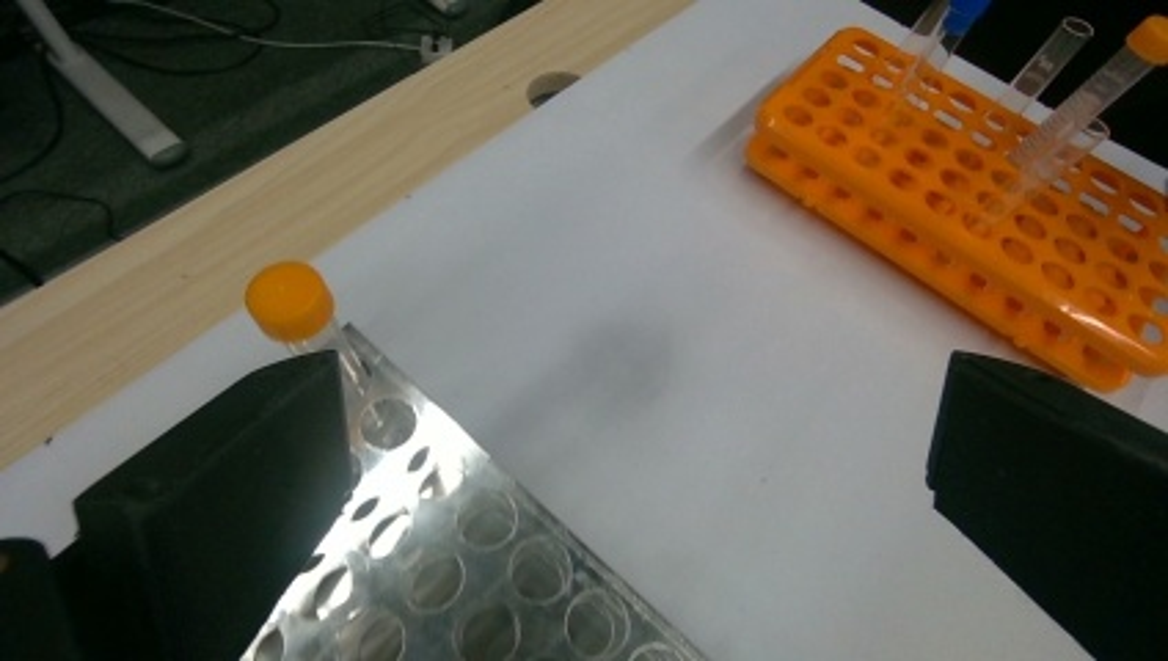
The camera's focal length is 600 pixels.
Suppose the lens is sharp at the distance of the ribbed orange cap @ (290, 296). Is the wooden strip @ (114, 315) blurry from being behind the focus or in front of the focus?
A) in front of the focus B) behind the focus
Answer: B)
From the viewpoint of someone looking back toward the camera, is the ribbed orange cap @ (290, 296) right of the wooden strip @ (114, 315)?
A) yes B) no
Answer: B)
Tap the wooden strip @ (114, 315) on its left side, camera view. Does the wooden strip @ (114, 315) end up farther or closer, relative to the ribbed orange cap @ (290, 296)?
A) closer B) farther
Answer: A)
